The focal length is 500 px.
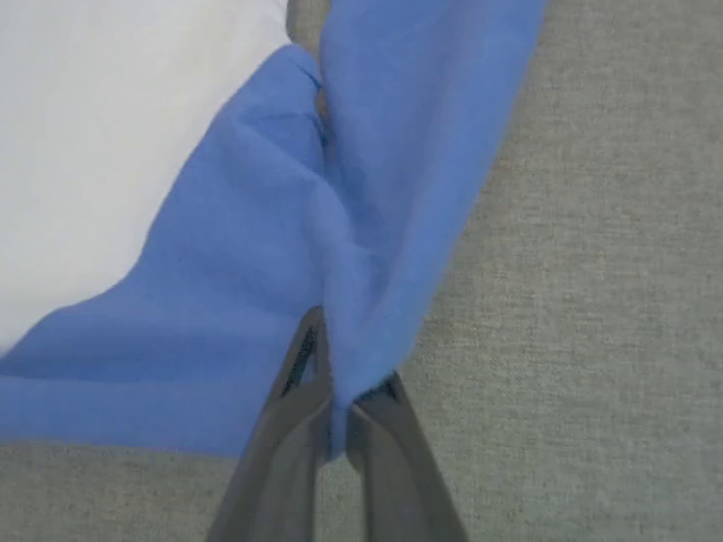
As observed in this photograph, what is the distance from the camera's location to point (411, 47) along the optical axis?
17.3cm

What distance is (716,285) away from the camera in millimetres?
159

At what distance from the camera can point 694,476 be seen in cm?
14.8

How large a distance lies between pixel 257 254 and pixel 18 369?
10.5 cm

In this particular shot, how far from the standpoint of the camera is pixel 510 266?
0.542 feet

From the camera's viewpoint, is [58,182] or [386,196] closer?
[386,196]

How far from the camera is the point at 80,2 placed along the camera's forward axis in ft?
0.680

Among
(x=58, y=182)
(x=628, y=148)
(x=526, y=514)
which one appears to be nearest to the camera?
(x=526, y=514)

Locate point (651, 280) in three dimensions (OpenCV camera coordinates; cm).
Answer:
(8.9, 0.3, 16.1)

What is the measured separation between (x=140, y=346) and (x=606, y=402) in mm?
150

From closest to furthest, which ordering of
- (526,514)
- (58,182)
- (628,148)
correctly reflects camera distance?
(526,514)
(628,148)
(58,182)

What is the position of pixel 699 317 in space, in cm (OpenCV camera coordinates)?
(10.2, 1.4, 15.8)

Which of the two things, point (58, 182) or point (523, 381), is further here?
point (58, 182)

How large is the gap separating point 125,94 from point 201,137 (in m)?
0.042

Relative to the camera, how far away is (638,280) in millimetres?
161

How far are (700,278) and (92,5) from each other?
0.836 feet

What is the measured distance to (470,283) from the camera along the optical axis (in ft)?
0.543

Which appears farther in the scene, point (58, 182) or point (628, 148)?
point (58, 182)

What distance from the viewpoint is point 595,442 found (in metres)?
0.151

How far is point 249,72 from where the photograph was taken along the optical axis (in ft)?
0.621

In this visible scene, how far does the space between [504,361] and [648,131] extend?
0.089 meters

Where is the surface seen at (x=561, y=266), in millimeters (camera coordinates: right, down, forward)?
(63, -1, 164)

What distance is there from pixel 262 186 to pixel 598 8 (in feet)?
0.430
